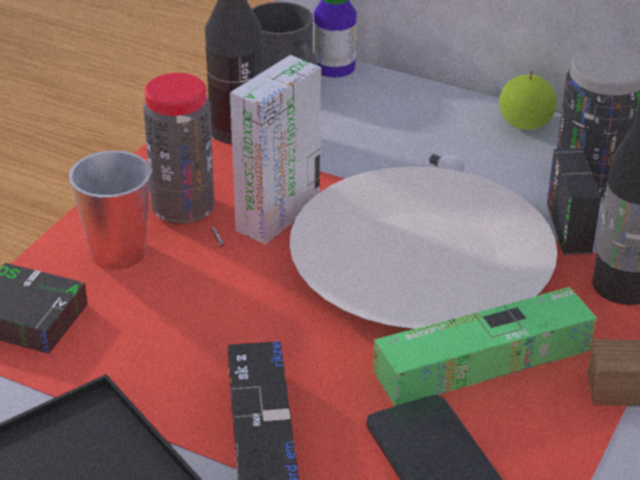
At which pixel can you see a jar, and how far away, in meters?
[179,148], 1.324 meters

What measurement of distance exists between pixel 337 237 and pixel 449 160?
0.165 metres

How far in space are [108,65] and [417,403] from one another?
2.089m

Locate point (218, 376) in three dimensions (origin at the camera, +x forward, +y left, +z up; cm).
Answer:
(121.1, 8.9, -11.9)

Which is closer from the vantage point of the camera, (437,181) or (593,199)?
(593,199)

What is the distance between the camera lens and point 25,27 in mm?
3253

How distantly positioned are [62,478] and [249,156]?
36.3 cm

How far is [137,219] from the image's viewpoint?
1298 mm

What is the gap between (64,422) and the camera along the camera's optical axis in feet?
3.808

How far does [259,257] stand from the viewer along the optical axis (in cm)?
134.5

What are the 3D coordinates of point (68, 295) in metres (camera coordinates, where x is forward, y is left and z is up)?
(1.254, 0.228, -0.050)

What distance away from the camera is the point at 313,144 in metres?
1.361

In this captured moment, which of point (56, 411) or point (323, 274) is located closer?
point (56, 411)

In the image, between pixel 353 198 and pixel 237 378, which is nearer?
pixel 237 378

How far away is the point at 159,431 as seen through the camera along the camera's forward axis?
3.797ft

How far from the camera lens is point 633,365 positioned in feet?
3.823

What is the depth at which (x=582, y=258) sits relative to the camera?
1347 millimetres

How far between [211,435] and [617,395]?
0.345 m
